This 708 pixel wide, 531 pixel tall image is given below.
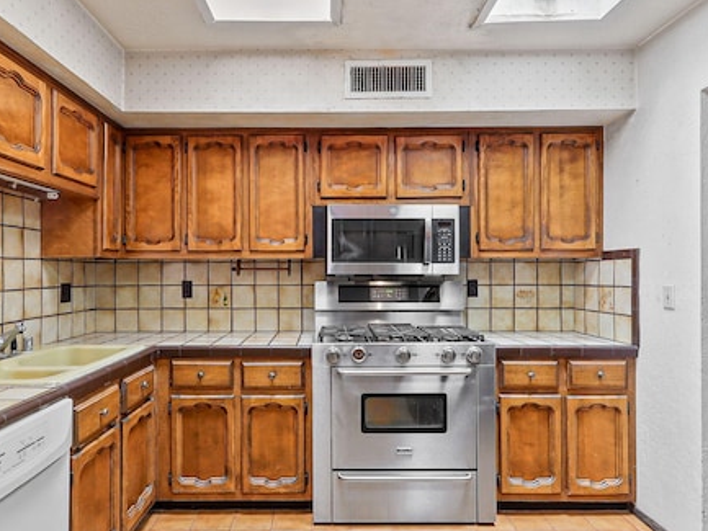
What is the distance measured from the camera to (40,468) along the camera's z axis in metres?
1.60

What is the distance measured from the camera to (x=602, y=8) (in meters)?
2.37

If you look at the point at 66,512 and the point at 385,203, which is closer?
the point at 66,512

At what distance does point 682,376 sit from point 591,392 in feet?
1.58

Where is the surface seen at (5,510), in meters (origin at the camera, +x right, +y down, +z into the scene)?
(-0.94, 0.66, 1.46)

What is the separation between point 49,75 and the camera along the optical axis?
216 cm

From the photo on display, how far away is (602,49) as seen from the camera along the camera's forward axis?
277cm

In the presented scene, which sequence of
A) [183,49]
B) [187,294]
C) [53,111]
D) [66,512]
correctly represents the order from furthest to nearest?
[187,294]
[183,49]
[53,111]
[66,512]

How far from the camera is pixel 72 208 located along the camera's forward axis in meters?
2.67

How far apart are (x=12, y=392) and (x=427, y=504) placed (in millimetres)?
1916

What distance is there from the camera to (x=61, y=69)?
2.09 meters

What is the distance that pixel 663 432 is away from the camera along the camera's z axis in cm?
263

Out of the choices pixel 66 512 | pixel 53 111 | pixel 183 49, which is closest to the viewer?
pixel 66 512

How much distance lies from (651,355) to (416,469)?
4.06ft

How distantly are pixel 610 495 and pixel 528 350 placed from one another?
0.84 meters

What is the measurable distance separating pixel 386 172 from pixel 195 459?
1809 millimetres

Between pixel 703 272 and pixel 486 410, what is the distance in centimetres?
112

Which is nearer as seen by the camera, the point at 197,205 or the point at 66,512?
the point at 66,512

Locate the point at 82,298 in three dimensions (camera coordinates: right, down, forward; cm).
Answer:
(-156, 19, 311)

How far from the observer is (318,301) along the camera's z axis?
325 centimetres

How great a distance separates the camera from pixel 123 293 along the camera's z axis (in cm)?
330

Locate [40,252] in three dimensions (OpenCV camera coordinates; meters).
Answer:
(-1.56, -0.07, 2.67)

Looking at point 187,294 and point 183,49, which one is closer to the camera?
point 183,49
